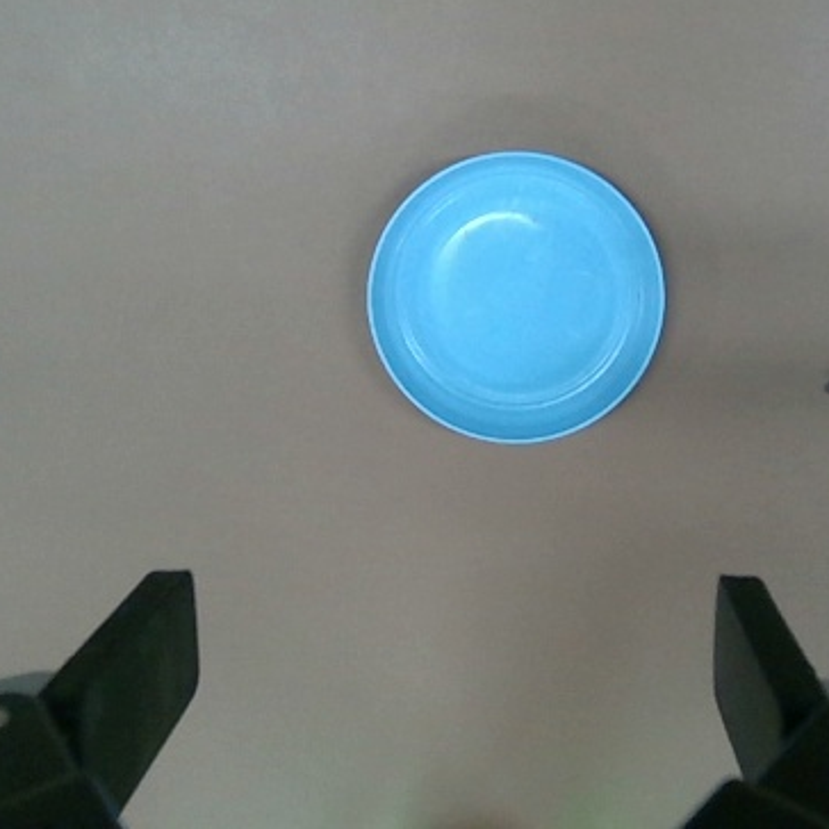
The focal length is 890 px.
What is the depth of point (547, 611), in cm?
66.1
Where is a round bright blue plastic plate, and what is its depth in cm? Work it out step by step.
Pixel: (515, 288)
Edge pixels: (370, 298), (663, 298)
Size in the image = 663 - 370 = 293 px
Real size ~ 19.9 cm
Depth = focal length * real size / size in the image = 890 * 19.9 / 293 = 60.4 cm
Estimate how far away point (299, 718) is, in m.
0.677
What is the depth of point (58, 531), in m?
0.650
